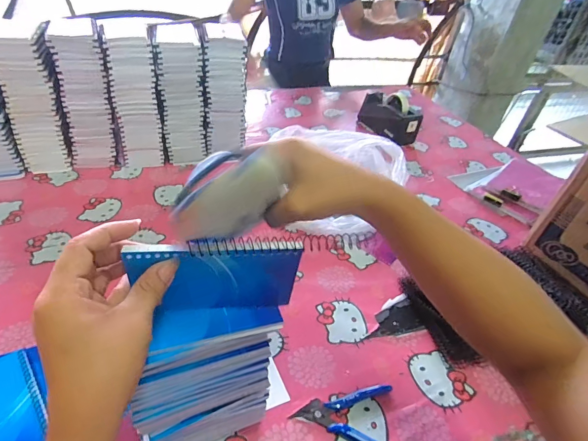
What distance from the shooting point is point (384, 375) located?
516mm

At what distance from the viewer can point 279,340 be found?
53.5 cm

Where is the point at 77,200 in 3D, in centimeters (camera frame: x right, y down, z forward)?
(-45.3, -4.2, 72.1)

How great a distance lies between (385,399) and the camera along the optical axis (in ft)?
1.601

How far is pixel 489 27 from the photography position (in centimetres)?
199.4

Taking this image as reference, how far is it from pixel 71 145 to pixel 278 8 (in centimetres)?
99.5

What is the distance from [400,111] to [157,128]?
0.688 meters

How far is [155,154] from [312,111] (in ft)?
2.037

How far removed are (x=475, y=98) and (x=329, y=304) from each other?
197.5 centimetres

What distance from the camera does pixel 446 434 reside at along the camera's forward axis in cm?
46.3

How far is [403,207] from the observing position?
0.294 metres

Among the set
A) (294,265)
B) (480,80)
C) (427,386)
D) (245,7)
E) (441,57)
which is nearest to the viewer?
(294,265)

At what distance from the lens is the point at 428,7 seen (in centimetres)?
198.4

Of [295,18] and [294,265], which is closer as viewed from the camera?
[294,265]

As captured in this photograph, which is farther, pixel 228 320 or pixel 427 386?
pixel 427 386

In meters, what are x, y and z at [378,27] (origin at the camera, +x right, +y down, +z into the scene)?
(0.349, -0.805, 1.535)

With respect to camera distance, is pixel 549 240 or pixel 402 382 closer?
pixel 402 382

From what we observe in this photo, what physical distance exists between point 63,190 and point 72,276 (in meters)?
0.649

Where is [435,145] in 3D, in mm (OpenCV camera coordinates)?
(425, -228, 1132)

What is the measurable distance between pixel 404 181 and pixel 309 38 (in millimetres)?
902

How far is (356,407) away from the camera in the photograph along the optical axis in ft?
1.554

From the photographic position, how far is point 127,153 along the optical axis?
2.669 feet

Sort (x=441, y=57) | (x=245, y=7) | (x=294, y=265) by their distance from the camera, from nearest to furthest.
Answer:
(x=294, y=265)
(x=245, y=7)
(x=441, y=57)
